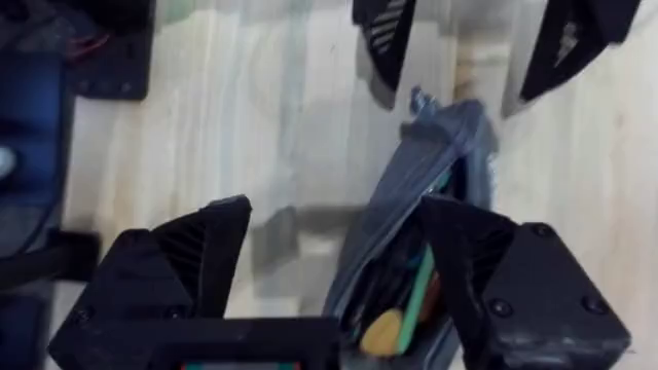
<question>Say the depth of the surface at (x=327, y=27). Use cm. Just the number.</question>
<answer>35</answer>
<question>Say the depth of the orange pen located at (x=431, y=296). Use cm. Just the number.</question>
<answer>31</answer>
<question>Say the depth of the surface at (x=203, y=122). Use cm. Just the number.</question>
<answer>36</answer>
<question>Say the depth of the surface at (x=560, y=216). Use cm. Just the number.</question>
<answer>33</answer>
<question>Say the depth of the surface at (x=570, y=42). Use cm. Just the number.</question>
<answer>25</answer>
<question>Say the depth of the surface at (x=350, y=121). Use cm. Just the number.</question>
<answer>35</answer>
